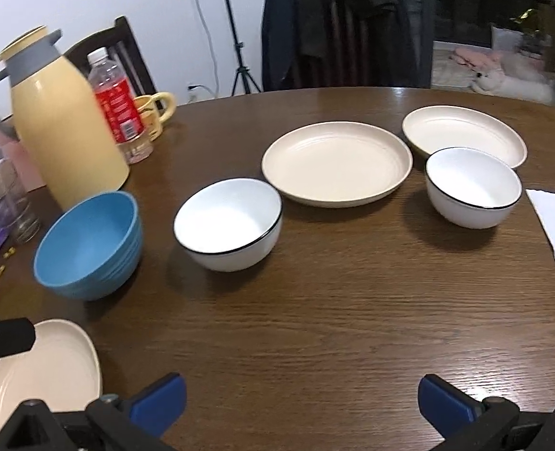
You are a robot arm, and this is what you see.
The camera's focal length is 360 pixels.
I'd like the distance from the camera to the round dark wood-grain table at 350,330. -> 0.307 meters
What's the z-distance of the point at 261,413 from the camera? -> 0.264 meters
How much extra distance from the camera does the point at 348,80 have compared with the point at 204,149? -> 0.693 meters
